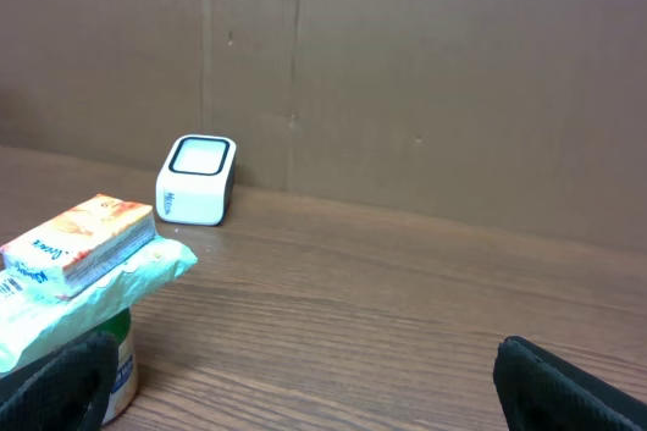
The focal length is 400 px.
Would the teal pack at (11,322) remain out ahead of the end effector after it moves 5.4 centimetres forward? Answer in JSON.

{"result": true}

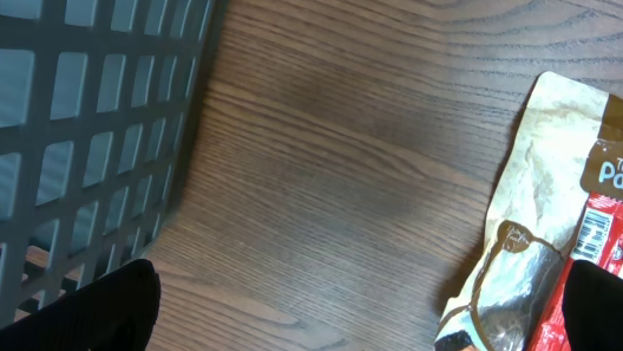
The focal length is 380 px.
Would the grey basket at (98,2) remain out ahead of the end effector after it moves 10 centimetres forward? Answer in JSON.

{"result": false}

